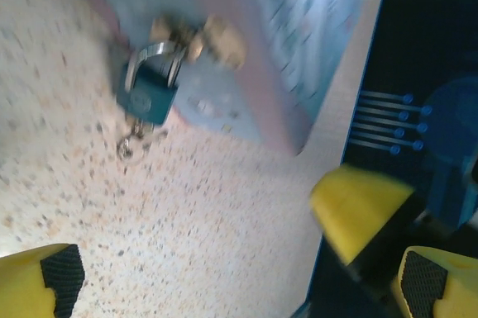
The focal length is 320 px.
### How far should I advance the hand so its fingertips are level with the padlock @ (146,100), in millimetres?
about 67 mm

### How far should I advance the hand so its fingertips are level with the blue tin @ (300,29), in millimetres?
about 76 mm

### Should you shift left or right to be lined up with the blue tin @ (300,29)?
right

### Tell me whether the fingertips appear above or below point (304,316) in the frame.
above

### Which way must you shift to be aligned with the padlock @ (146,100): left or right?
left

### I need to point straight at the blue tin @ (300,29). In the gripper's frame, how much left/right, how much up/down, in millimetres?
25 mm right, 54 mm up

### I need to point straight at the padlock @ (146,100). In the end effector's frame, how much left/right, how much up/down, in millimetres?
41 mm left, 26 mm up

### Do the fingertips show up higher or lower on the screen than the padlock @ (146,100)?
lower

